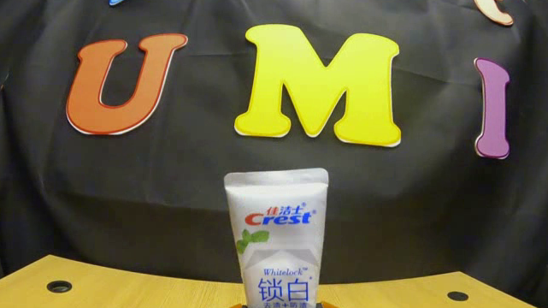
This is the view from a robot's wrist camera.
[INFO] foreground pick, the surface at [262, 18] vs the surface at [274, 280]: surface at [274, 280]
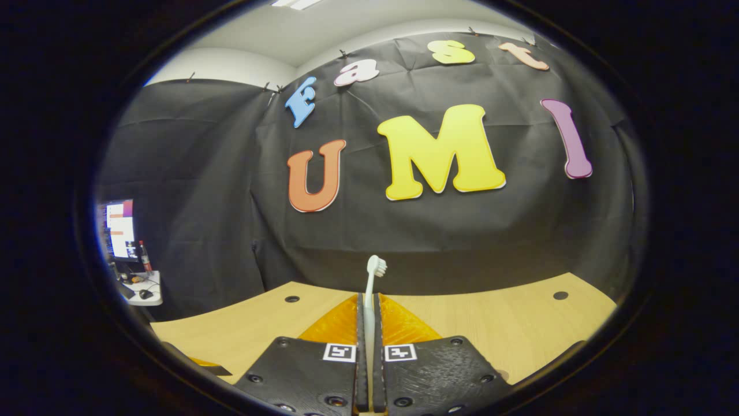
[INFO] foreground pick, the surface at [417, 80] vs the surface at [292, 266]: surface at [417, 80]
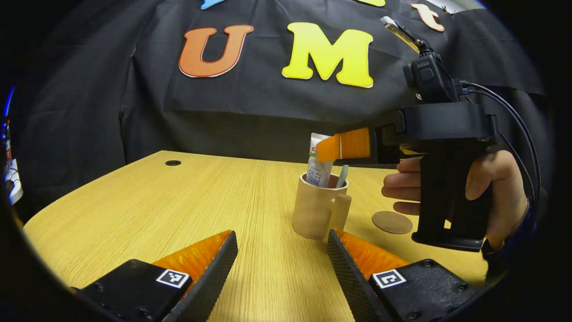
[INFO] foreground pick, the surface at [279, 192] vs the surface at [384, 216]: surface at [384, 216]
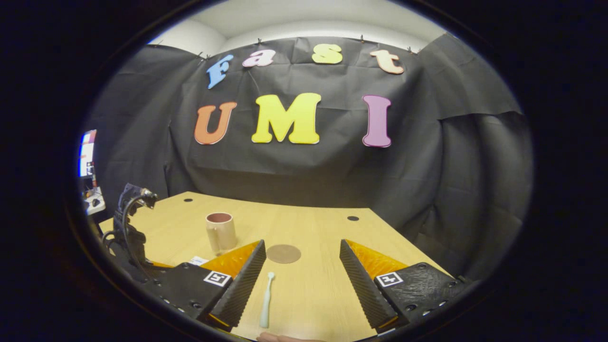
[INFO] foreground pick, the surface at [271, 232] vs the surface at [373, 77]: surface at [271, 232]
